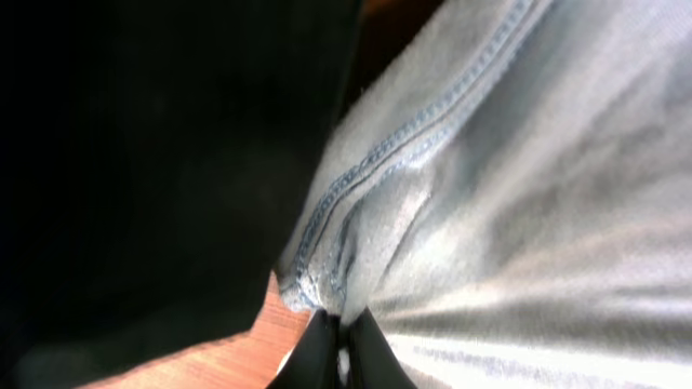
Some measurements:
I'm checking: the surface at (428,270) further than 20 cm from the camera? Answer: No.
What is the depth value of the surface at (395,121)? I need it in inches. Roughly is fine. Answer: 3 in.
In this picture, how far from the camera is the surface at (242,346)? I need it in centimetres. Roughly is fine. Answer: 13 cm.
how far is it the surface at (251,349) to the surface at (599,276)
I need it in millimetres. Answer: 112 mm.
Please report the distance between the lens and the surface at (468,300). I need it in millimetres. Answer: 96 mm.
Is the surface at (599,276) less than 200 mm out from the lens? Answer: Yes.
